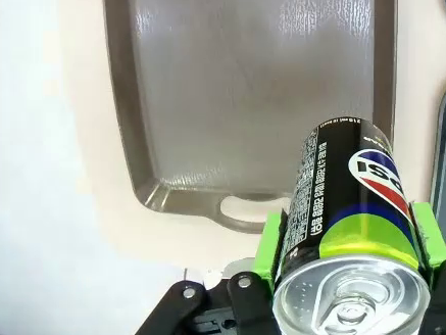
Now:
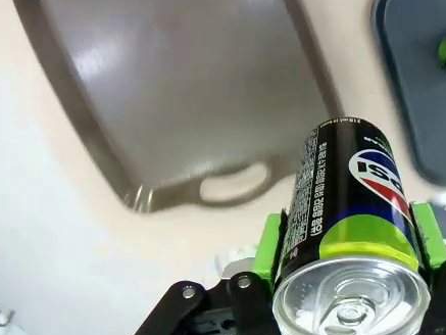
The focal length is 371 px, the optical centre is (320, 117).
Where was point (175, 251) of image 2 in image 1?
[163, 251]
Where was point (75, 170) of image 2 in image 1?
[91, 138]
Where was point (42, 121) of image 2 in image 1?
[77, 77]
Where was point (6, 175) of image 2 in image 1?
[10, 114]
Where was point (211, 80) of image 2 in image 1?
[277, 103]
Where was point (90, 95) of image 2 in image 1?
[143, 72]
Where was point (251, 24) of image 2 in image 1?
[337, 65]
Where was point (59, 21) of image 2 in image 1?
out of view
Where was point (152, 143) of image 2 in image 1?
[190, 142]
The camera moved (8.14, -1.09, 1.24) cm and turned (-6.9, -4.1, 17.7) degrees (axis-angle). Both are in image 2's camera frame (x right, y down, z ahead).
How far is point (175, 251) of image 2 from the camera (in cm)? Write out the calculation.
Same point in image 1: (163, 251)
Lens distortion: too large to triangulate
Depth: about 47.0 cm
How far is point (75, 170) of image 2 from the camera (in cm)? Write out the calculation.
Same point in image 1: (91, 138)
Lens distortion: too large to triangulate
Depth: about 40.6 cm
